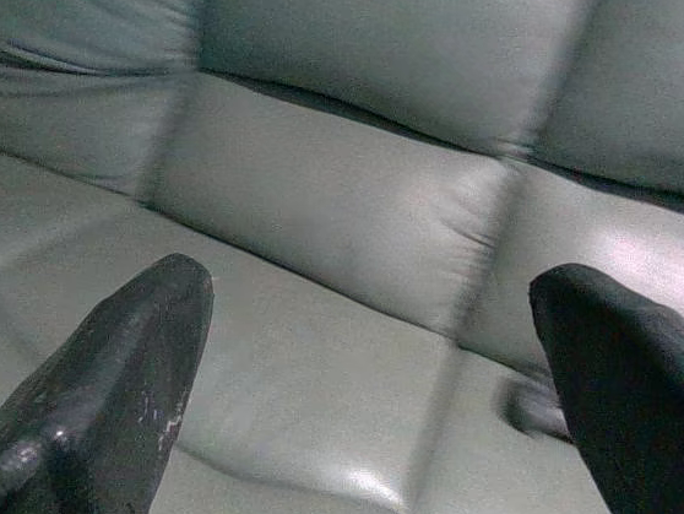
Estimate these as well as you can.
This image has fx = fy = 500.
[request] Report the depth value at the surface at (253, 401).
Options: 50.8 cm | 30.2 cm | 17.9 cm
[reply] 50.8 cm
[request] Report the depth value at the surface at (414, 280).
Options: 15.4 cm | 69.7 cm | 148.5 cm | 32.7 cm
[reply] 69.7 cm
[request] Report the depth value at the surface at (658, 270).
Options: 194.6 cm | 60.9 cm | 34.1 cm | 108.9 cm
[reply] 60.9 cm
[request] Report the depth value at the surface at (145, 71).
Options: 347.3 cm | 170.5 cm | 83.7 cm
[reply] 83.7 cm
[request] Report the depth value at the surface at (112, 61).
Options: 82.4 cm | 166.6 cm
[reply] 82.4 cm
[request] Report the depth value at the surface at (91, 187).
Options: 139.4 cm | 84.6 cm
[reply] 84.6 cm
